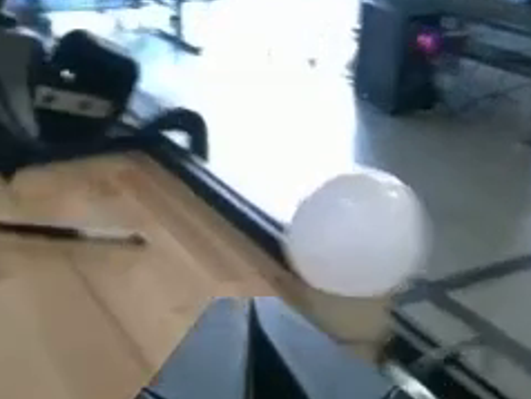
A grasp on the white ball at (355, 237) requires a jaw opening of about 2.3 inches.
